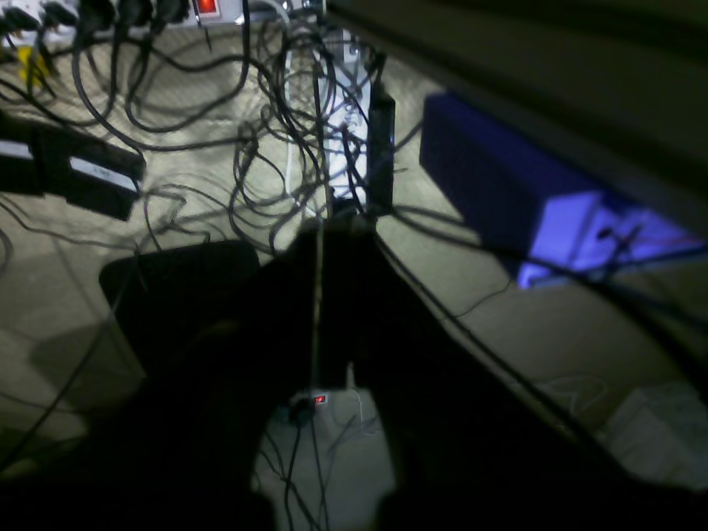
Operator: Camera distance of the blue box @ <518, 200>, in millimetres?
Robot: 145 millimetres, roughly.
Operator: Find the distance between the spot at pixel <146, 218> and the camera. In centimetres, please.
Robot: The camera is 66.6 centimetres from the spot at pixel <146, 218>.
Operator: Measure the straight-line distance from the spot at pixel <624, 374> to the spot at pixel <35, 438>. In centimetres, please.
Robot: Just about 170.7 centimetres.
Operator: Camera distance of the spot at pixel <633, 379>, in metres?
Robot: The camera is 1.375 metres from the spot at pixel <633, 379>.
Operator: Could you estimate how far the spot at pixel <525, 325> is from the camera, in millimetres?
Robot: About 1095 millimetres.
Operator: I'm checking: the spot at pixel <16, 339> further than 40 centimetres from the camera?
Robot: Yes.
